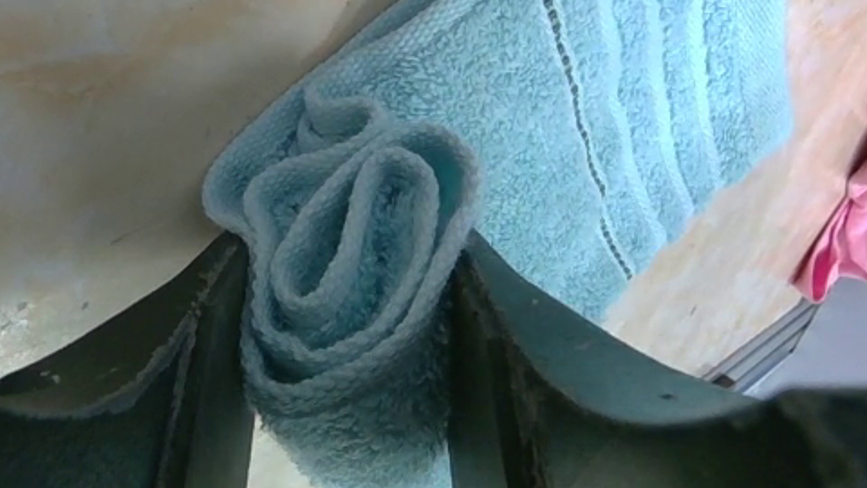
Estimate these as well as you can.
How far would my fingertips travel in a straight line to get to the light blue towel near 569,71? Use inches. 2.7
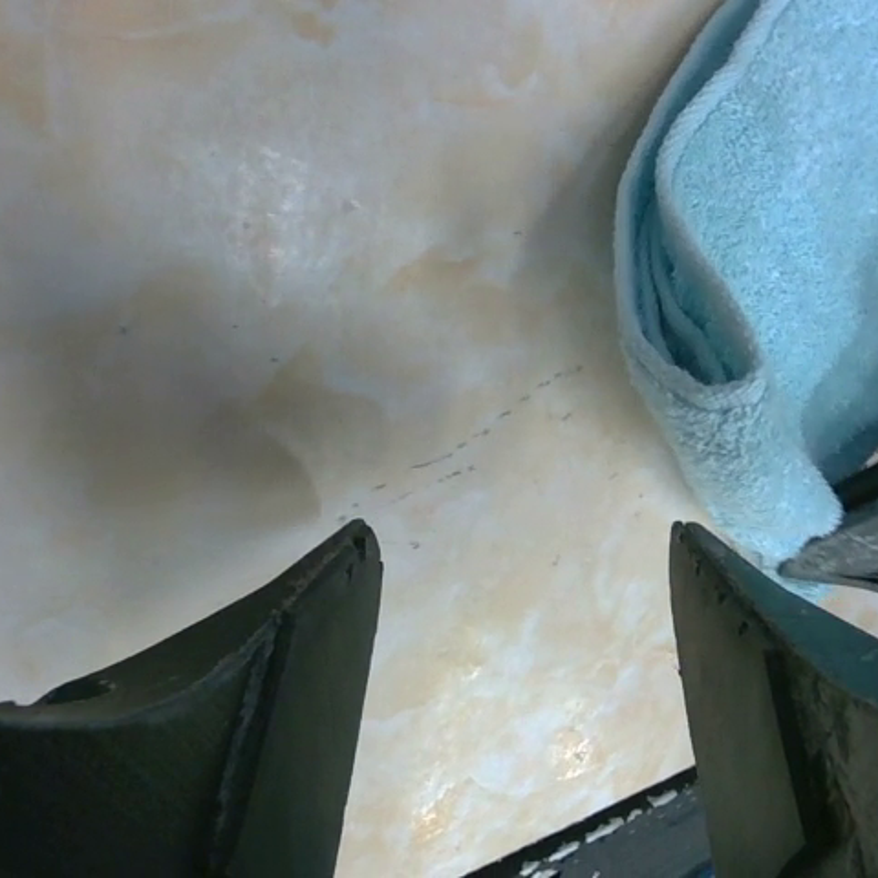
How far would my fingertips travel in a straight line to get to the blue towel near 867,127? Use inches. 5.9
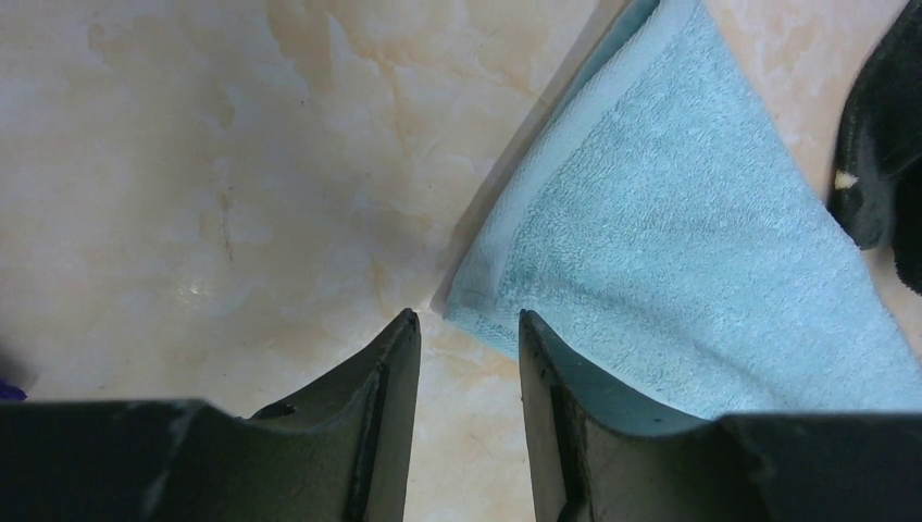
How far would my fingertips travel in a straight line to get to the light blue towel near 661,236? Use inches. 4.0
